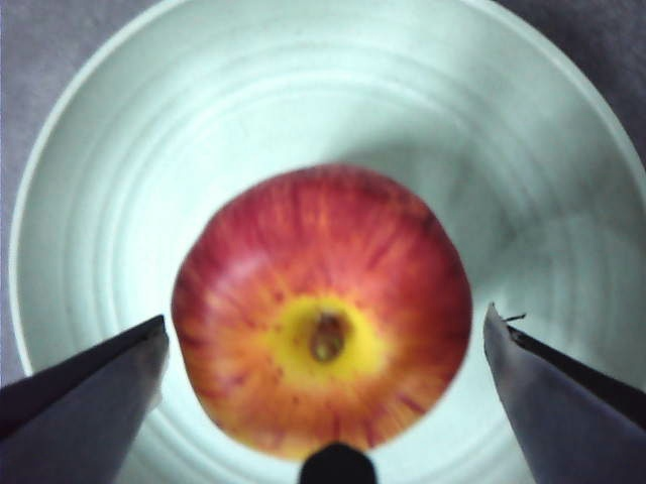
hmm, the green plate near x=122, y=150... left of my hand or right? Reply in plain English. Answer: Left, no doubt.
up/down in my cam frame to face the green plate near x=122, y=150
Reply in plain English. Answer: Go up to aim at the green plate near x=122, y=150.
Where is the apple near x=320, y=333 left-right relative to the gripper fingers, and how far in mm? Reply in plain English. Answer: It's 2 mm left.
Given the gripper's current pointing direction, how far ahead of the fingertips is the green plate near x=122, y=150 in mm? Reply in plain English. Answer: Around 37 mm to go.
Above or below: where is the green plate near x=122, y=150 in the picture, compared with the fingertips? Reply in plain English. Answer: The green plate near x=122, y=150 appears above the fingertips in the picture.
